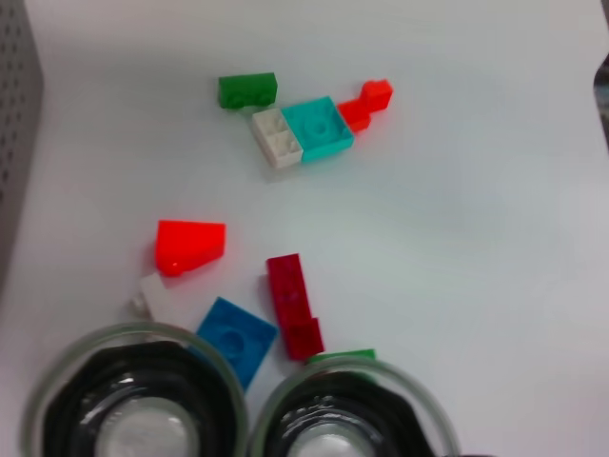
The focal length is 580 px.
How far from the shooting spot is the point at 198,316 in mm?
263

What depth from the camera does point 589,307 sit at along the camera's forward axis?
29.5cm

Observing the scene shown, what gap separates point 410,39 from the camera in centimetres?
37.3

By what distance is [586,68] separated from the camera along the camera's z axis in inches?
15.13

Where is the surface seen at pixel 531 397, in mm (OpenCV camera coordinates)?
(106, 76, 268)

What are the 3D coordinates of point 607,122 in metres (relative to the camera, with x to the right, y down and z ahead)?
(0.194, -0.069, 0.368)

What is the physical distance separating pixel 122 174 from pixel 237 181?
5.7 cm

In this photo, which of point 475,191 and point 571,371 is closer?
point 571,371

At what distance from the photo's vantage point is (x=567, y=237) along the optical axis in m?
0.315

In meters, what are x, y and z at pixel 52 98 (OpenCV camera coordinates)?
(-0.130, -0.071, 0.309)

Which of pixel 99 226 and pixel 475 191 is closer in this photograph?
pixel 99 226

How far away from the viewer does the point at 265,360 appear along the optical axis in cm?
25.7

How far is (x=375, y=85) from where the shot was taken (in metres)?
0.329

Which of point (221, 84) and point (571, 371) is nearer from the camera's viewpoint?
point (571, 371)

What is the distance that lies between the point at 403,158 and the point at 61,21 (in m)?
0.211

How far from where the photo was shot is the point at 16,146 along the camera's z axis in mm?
256

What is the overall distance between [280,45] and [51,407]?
24.0 cm

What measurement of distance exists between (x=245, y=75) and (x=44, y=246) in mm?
140

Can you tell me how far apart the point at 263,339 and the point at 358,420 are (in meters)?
0.053

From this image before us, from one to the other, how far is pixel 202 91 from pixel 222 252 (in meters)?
0.104

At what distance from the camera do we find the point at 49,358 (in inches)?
9.65
